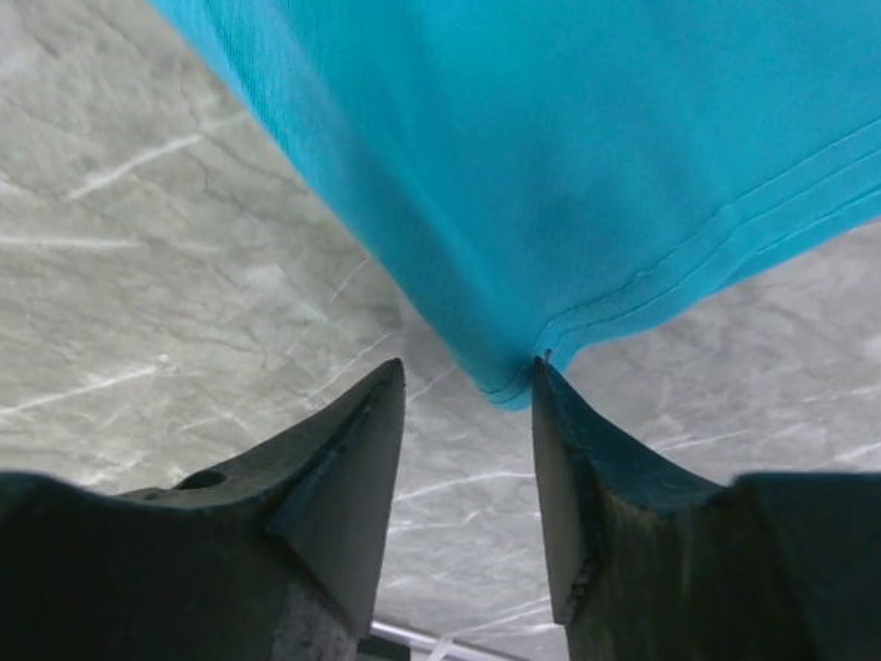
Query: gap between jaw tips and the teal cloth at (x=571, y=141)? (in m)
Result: 0.064
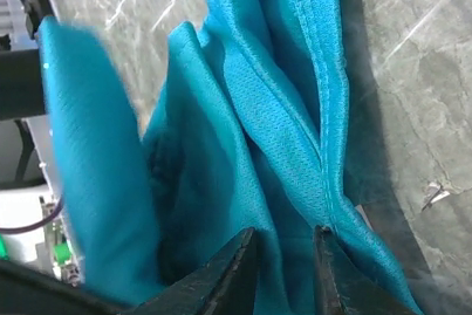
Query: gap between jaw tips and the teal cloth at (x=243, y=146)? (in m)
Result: 0.033
